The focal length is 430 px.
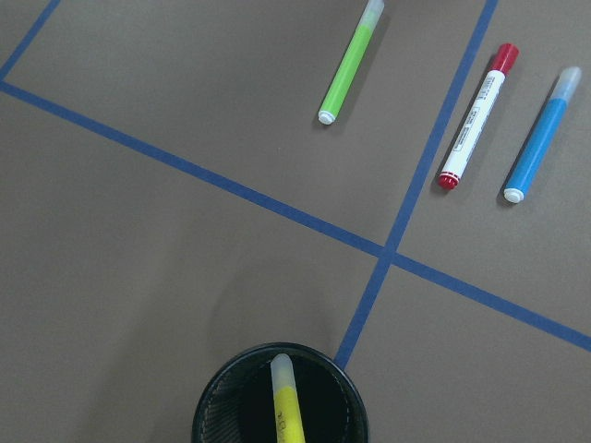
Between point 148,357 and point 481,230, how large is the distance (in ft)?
0.903

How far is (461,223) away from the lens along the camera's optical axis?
338 mm

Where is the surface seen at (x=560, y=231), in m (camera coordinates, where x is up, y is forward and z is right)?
(-0.006, 0.332, 0.206)

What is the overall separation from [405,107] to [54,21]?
0.351 metres

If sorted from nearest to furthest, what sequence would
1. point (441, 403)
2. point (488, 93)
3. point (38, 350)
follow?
point (441, 403) → point (38, 350) → point (488, 93)

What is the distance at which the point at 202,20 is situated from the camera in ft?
1.344

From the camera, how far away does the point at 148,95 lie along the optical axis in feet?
1.279

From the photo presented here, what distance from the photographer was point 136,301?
33.8 centimetres

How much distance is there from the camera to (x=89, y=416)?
316 mm

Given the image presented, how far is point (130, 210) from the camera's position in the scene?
1.180 ft

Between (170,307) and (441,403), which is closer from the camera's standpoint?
(441,403)

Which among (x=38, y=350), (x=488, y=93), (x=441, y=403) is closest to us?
(x=441, y=403)

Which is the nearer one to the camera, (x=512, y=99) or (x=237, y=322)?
(x=237, y=322)

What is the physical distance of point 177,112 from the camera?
1.257 ft

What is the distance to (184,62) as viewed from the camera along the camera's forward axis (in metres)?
0.398

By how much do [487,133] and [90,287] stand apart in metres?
0.350

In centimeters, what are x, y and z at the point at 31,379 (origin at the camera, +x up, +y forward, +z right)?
(-12.0, 32.6, -20.1)

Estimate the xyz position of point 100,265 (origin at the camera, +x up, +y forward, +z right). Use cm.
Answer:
(-3.4, 34.8, -15.9)

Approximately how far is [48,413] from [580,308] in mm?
402

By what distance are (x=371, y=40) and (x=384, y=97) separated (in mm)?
61

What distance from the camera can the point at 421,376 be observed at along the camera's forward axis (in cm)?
30.9

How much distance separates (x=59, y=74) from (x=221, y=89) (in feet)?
0.517
